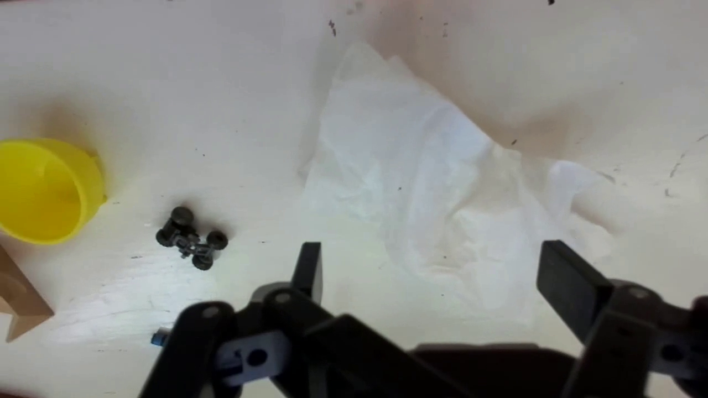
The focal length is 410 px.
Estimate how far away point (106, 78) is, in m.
0.23
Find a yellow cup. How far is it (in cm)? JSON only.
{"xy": [83, 188], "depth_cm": 22.1}
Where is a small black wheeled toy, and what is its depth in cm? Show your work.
Location: (190, 237)
Edges: (166, 221), (214, 253)
Size in pixels = sqrt((214 - 166)^2 + (253 - 221)^2) = 58 px
Actual size ≈ 3.5 cm
Depth = focal length * actual size / size in pixels = 410 * 3.5 / 58 = 24.7 cm
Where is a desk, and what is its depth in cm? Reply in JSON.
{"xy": [232, 99], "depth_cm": 23.5}
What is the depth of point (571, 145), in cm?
23.8
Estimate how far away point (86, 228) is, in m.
0.27
